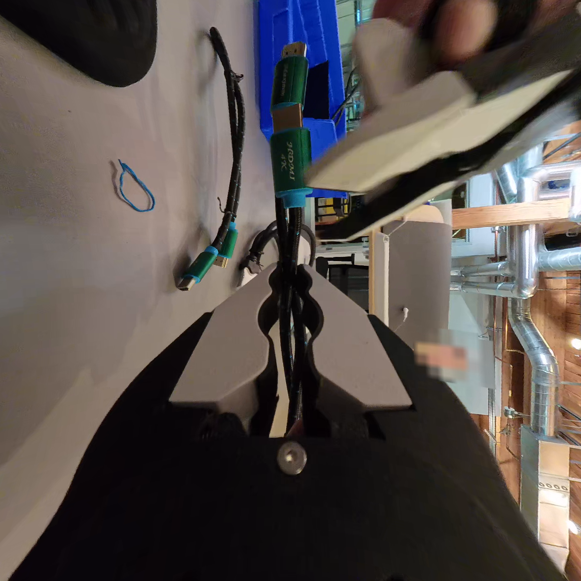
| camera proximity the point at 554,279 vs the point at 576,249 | point at 576,249 |
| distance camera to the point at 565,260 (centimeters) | 226.2 |
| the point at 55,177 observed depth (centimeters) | 11.3 |
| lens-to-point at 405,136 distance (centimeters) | 8.2 |
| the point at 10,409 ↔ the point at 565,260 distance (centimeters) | 344.5 |
